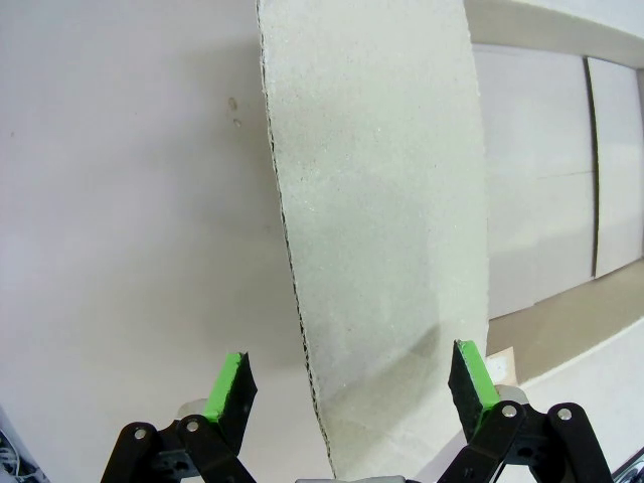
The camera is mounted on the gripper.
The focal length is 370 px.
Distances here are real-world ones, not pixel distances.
What is the distance between pixel (x=319, y=53) and pixel (x=449, y=187), measured point to point?
Approximately 7.6 centimeters

What is the distance between the camera and pixel (x=449, y=187)?
Approximately 14.7 centimeters

Need the farther of pixel (x=319, y=53) and pixel (x=605, y=60) from the camera.
Pixel (x=605, y=60)

For this image, determine the depth of pixel (x=115, y=43).
Approximately 21.4 centimeters

distance from camera to pixel (x=302, y=39)?
Approximately 11.1 centimeters

How far is pixel (x=302, y=39) away from pixel (x=432, y=437)?
Approximately 19.8 centimeters

